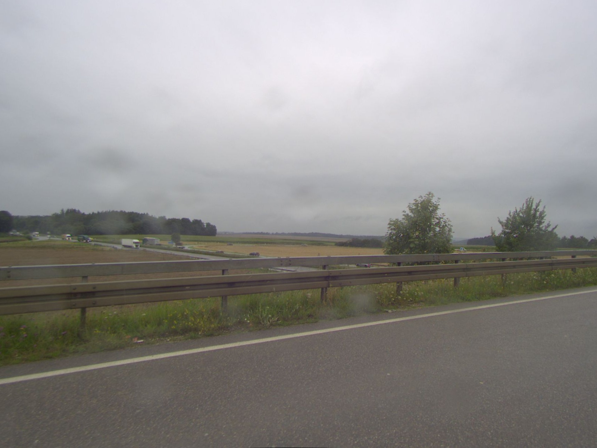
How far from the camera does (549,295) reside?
842 cm

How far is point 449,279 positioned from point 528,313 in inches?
142

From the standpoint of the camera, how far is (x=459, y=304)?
7368mm

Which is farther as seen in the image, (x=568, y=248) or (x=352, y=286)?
(x=568, y=248)

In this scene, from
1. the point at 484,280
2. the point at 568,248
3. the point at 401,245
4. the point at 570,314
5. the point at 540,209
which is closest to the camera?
the point at 570,314

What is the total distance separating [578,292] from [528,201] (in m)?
21.9

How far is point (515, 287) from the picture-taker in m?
9.27

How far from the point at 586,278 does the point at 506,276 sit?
9.47 ft

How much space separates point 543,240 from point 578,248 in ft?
49.4

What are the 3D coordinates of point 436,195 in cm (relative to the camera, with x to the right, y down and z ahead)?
(612, -120, 1636)

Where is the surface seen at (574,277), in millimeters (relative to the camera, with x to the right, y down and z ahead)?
(8193, 1515, 11023)

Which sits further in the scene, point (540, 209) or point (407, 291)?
point (540, 209)

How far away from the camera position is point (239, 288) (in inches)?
223

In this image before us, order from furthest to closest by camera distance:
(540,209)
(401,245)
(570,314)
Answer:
1. (540,209)
2. (401,245)
3. (570,314)

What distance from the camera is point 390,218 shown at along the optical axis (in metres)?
16.5

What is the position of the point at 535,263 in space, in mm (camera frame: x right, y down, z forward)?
(6871, 1089, 10716)

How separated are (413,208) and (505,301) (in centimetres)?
946

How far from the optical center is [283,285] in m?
6.12

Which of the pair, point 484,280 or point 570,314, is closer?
point 570,314

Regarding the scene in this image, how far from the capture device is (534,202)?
2705 centimetres

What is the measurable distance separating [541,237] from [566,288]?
60.8 feet

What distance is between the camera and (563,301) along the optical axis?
7.59 metres

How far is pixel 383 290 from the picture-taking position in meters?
7.70
